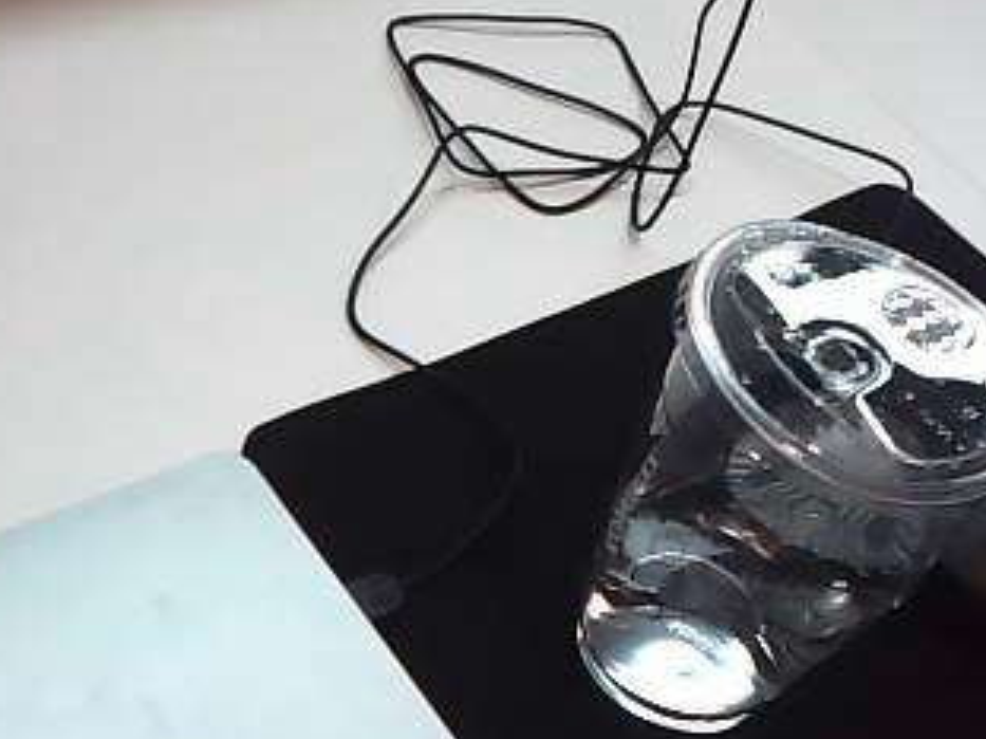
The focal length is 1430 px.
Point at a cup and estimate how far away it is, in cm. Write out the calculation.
Pixel: (844, 401)
Edge pixels: (644, 444), (946, 540)
Span in the image = sqrt((946 - 644)^2 + (540 - 444)^2) = 317 px
Actual span: about 8.1 cm
Distance = focal length * actual span / span in the image = 1430 * 8.1 / 317 = 36.5 cm
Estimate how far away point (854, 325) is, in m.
0.361
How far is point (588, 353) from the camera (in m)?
0.551
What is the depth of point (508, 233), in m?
0.592
